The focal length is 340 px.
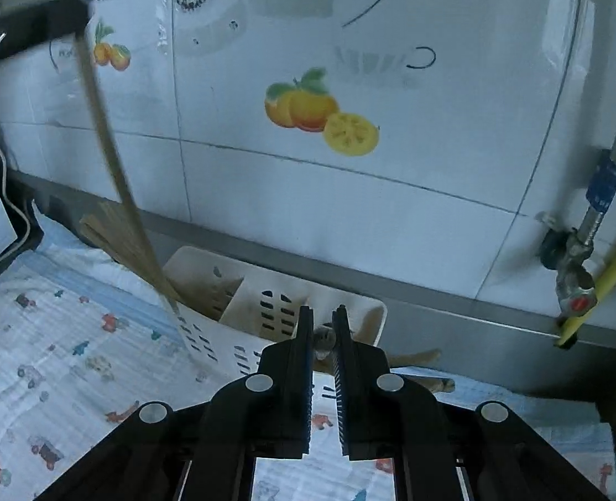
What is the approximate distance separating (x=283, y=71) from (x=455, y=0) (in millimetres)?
145

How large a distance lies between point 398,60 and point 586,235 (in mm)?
202

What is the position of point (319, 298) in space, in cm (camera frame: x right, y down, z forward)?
(1.0, 4.2, 29.5)

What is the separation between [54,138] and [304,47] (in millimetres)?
416

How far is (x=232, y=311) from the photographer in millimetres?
294

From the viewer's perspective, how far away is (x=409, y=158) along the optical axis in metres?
0.259

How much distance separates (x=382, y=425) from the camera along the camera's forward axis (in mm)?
76

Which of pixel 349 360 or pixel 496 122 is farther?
pixel 496 122

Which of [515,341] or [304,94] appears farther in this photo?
[515,341]

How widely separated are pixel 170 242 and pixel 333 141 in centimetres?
23.5

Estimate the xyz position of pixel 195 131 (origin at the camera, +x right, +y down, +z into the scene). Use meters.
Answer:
(-0.112, -0.116, 0.309)

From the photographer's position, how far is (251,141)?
0.297 meters

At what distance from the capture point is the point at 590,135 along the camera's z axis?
186 millimetres

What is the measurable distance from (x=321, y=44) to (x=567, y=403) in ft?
1.582

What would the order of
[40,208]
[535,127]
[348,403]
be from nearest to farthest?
[348,403], [535,127], [40,208]

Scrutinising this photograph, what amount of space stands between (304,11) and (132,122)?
0.229 m

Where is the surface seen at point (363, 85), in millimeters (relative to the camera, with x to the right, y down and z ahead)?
(42, -124, 234)

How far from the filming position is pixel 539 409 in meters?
0.320

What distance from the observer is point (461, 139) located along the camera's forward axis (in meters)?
0.234

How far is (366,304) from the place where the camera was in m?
0.283

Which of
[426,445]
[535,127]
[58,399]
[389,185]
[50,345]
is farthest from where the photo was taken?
[50,345]

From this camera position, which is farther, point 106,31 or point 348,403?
point 106,31

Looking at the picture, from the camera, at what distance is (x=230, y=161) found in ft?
1.042
